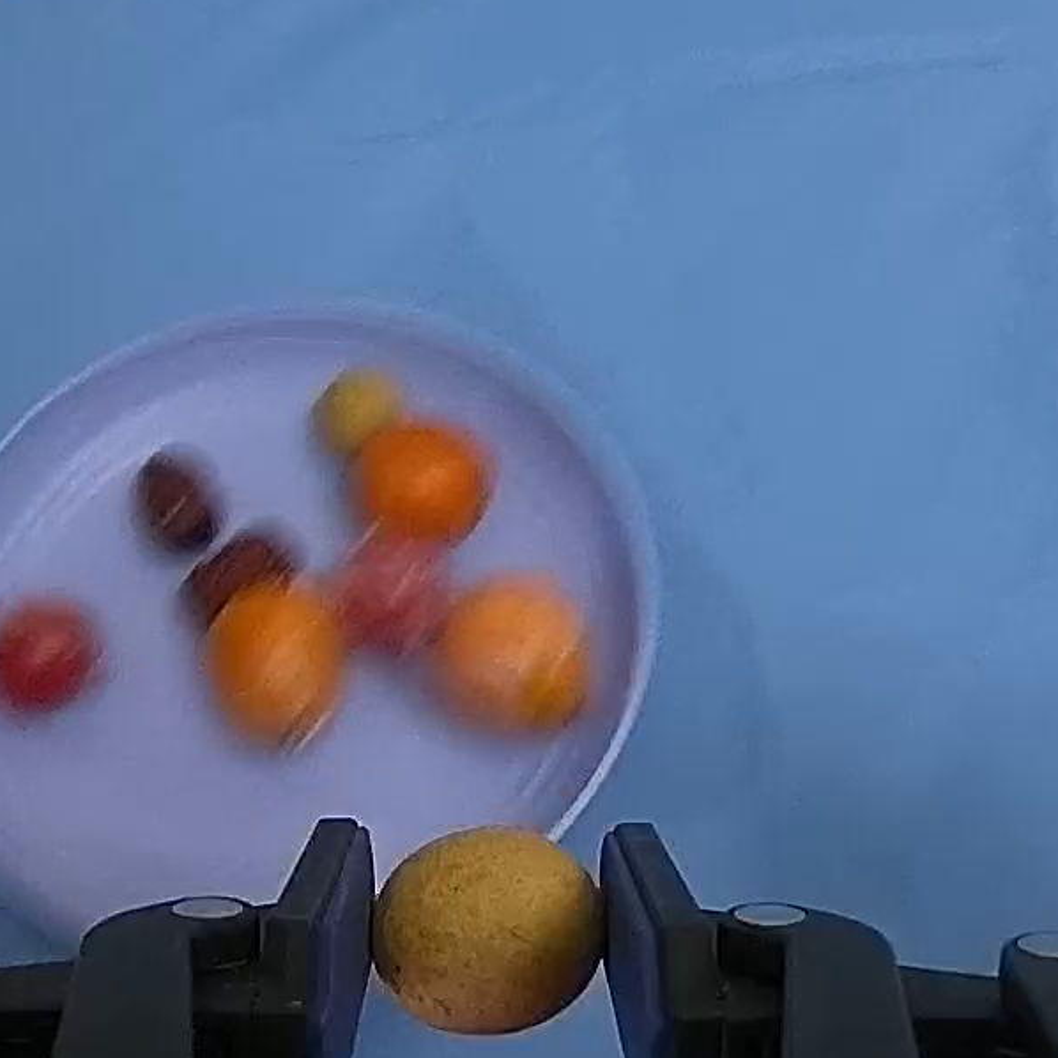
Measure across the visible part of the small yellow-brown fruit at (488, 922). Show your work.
Physical span: about 2.2 cm
Opposite edges: (488, 828), (488, 1035)
Apparent span = 1035 - 828 = 207 px
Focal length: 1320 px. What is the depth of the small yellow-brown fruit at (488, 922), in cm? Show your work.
Depth = focal length * physical span / apparent span = 1320 * 2.2 / 207 = 14.0 cm
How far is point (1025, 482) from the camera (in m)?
0.375
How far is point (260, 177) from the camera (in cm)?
45.9
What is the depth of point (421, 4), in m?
0.507
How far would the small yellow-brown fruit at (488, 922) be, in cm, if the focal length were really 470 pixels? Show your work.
Depth = focal length * physical span / apparent span = 470 * 2.2 / 207 = 5.0 cm
